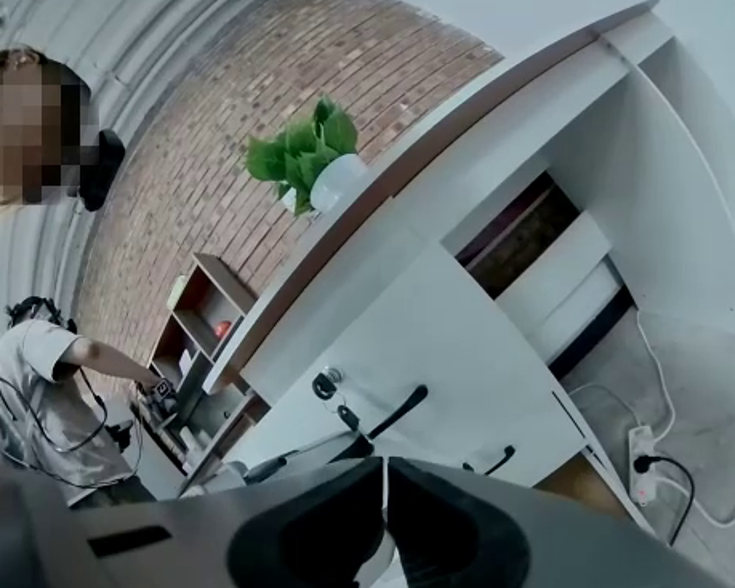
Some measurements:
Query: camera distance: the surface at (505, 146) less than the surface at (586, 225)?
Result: yes
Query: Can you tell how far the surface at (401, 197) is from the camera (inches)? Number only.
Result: 11.4
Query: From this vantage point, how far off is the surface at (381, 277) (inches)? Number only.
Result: 11.2
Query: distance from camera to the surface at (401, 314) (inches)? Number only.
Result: 11.1
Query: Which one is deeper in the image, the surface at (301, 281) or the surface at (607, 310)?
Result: surface at (607, 310)
